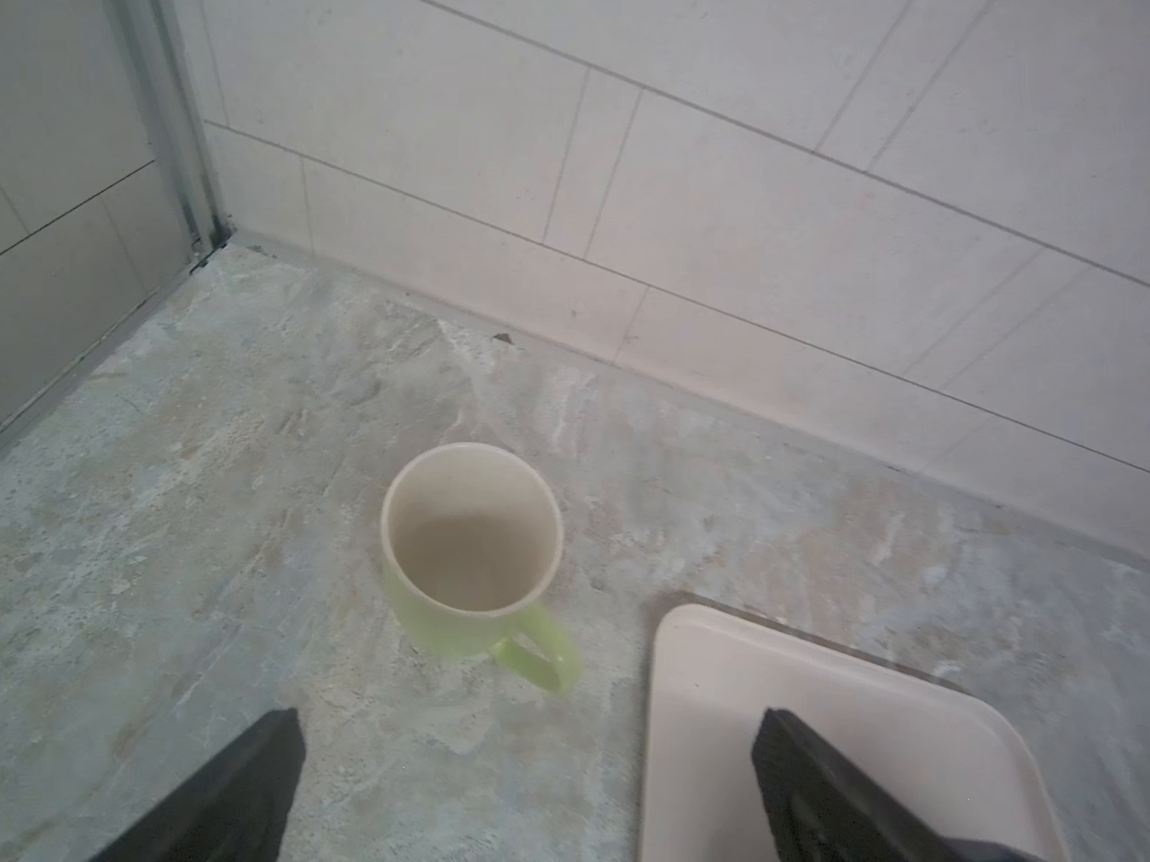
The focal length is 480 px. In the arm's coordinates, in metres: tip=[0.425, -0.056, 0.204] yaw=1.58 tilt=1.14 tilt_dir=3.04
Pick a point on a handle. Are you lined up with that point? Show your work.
Handle: at (520, 661)
Spot straight below the gripper: (440, 802)
Offset right in the picture ≈ 0.036 m
Offset up in the picture ≈ 0.060 m
Picture right, in the arm's axes = (cos(yaw), sin(yaw)) = (cos(1.58), sin(1.58)) = (-0.009, 1.000)
Picture up, in the arm's axes = (-sin(yaw), cos(yaw)) = (-1.000, -0.009)
Move = offset right × picture right + offset up × picture up = 0.036 × (-0.009, 1.000) + 0.060 × (-1.000, -0.009) = (-0.060, 0.035) m
Goal = tip + move = (0.425, -0.056) + (-0.060, 0.035) = (0.365, -0.021) m
Distance to move = √((-0.060)² + 0.035²) = 0.069 m
Lined up (within 0.02 m)? 0.069 ≥ 0.02, so no
